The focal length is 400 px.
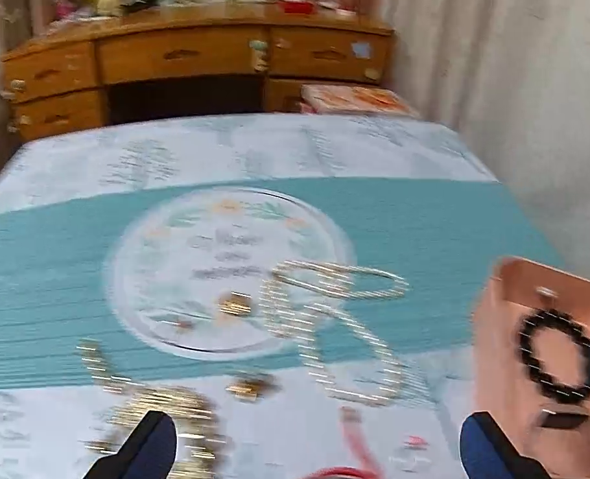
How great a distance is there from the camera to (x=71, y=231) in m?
0.35

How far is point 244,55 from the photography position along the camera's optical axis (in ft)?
3.41

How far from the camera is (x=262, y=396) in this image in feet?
0.76

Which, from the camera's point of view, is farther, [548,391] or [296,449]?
[548,391]

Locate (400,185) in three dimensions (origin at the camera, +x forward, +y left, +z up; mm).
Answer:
(439, -117, 64)

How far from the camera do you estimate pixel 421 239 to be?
1.193 feet

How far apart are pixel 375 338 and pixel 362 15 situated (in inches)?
48.52

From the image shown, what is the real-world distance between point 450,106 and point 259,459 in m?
0.85

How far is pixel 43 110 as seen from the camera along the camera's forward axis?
3.400ft

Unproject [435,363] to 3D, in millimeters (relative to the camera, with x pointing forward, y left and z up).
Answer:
(256, -98, -85)

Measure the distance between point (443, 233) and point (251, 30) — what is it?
2.927ft

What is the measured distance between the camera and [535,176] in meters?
0.50

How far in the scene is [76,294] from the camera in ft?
0.95

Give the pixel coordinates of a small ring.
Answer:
(410, 458)

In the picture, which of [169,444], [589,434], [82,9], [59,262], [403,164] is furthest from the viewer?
[82,9]

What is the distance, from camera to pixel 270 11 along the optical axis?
3.682 feet

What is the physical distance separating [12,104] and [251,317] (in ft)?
4.08

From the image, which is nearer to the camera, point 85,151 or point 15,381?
point 15,381
